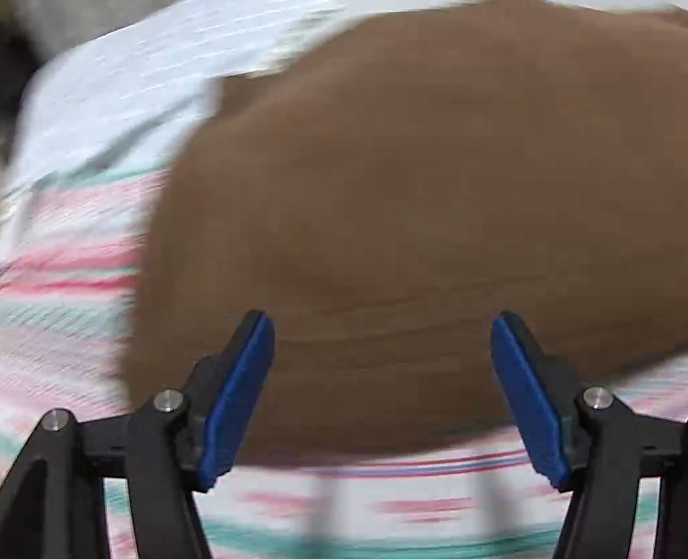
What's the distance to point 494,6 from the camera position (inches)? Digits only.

12.0

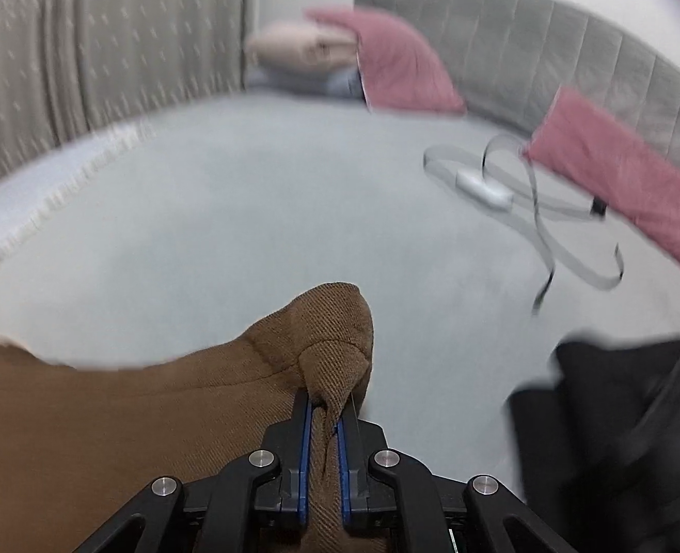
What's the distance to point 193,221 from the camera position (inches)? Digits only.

12.7

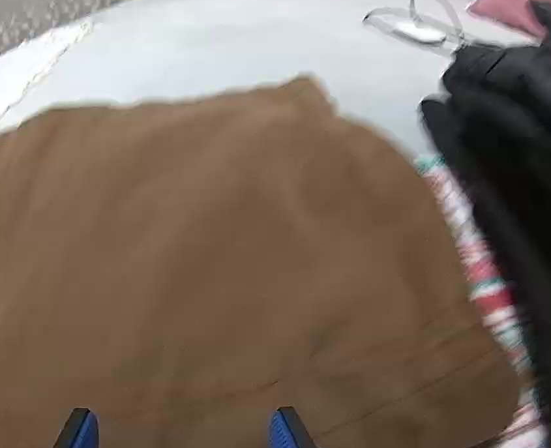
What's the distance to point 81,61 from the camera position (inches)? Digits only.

27.7

